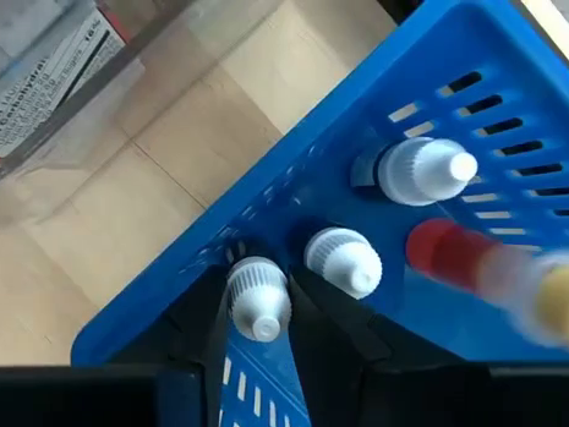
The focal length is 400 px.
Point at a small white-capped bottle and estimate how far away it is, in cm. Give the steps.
Position in the image: (342, 257)
Edge pixels: (313, 237), (379, 281)
Size in the image = √((379 − 313)² + (281 − 237)²) = 79 px
Actual size ≈ 2.1 cm
Depth = focal length × actual size ÷ size in the image = 400 × 2.1 ÷ 79 = 10.6 cm
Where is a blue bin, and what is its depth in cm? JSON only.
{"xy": [466, 65], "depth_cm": 9.3}
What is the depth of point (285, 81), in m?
0.131
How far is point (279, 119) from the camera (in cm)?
13.2
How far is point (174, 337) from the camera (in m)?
0.067
